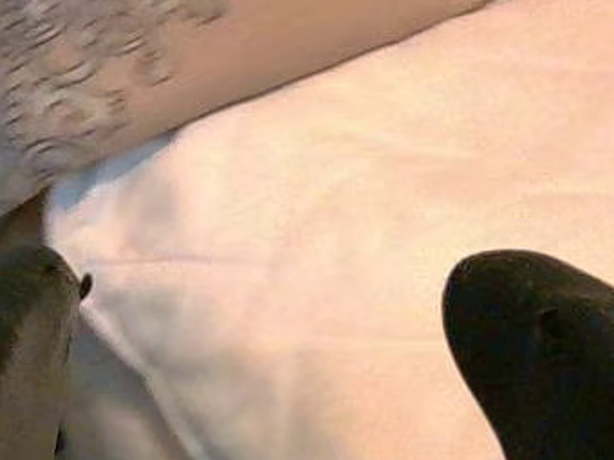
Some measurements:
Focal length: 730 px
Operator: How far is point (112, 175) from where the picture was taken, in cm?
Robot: 35.2cm
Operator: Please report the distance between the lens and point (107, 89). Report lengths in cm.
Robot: 33.3cm
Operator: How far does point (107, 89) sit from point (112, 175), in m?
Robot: 0.044m
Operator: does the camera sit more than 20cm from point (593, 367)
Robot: No
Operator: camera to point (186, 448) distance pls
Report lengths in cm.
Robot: 32.1cm
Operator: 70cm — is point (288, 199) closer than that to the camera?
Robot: Yes
